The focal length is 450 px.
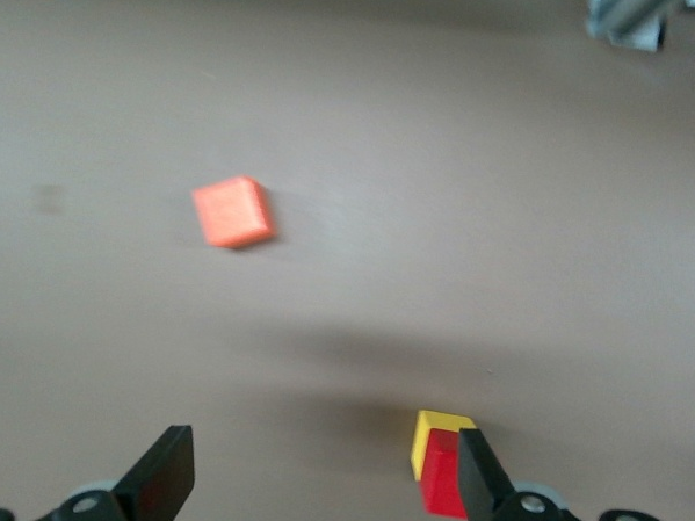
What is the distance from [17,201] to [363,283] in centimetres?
34.9

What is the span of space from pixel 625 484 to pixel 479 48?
1.476ft

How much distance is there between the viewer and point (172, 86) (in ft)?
1.440

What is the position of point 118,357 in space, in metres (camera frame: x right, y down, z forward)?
(-0.225, 0.096, 0.443)

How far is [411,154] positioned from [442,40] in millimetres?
114

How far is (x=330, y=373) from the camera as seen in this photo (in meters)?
0.438

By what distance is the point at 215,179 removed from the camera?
43.9 cm

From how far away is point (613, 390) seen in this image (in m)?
0.431

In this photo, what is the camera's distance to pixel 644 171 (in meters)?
0.428

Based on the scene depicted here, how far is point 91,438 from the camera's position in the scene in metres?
0.444

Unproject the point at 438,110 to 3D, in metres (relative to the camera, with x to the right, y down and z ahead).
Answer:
(0.087, -0.144, 0.433)

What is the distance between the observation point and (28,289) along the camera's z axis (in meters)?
0.445

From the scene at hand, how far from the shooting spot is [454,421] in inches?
16.52

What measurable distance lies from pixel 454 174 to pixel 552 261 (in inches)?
5.03

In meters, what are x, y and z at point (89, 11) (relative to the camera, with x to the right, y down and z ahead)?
(-0.250, -0.242, 0.441)

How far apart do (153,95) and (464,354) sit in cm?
39.3

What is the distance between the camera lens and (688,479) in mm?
430

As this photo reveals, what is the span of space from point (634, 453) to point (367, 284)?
1.020 feet
